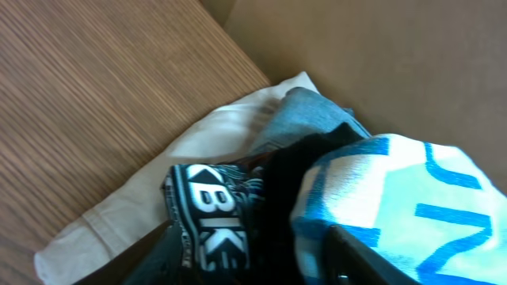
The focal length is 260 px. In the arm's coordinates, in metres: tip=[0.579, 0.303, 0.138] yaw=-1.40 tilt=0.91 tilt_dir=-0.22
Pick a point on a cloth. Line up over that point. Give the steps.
Cloth: pixel (129, 214)
Going straight down, the gripper lands at: (225, 235)
Gap right in the image ≈ -0.040 m
Gap up in the image ≈ 0.012 m
Image right, in the arm's axes = (cos(yaw), sin(yaw)) = (cos(-1.40), sin(-1.40)) = (0.170, -0.985)
Image up, in the arm's axes = (-sin(yaw), cos(yaw)) = (0.985, 0.170)
Move = gap right · image right + gap up · image up = -0.040 · (0.170, -0.985) + 0.012 · (0.985, 0.170) = (0.005, 0.041) m
Goal = tip + move = (0.579, 0.303) + (0.005, 0.041) = (0.584, 0.344) m
Length of the move = √(0.005² + 0.041²) = 0.041 m
Lined up before moving (within 0.02 m)? 0.041 ≥ 0.02, so no
